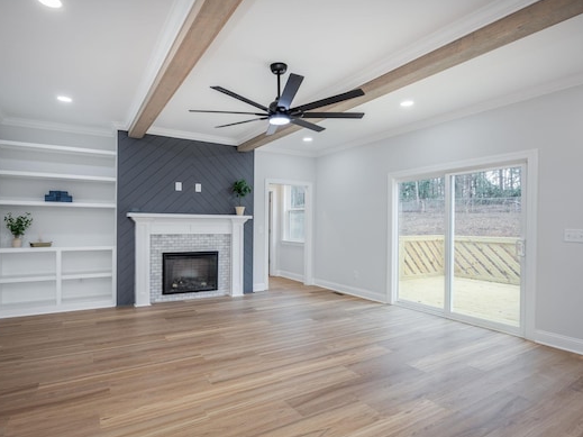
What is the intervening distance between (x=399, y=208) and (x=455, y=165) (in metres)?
1.10

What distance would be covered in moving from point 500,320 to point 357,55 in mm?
3410

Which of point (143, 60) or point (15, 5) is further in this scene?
point (143, 60)

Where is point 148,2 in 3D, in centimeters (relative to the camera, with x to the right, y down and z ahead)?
(-97, -146, 230)

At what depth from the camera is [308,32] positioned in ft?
8.69

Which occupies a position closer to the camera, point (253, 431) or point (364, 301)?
point (253, 431)

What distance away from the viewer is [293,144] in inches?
244

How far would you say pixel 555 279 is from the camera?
371 centimetres

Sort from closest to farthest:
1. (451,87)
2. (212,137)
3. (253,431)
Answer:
(253,431) → (451,87) → (212,137)

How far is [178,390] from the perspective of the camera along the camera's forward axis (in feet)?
8.32

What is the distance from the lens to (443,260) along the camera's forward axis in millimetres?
4802

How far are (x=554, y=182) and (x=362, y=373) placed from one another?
9.17 feet

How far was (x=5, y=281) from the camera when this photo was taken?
4247 mm

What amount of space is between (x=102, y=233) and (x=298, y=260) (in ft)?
12.9

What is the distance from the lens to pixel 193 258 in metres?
5.63

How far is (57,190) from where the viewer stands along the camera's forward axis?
492 centimetres

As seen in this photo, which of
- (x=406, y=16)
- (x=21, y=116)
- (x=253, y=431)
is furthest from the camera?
(x=21, y=116)

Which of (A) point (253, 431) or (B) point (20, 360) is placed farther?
(B) point (20, 360)

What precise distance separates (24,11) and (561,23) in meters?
3.80

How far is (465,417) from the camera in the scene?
7.59 feet

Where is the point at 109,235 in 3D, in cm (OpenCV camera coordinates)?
(-285, 26, 528)

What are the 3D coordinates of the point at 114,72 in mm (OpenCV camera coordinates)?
(-1756, -1441, 3325)

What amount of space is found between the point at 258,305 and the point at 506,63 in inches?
163
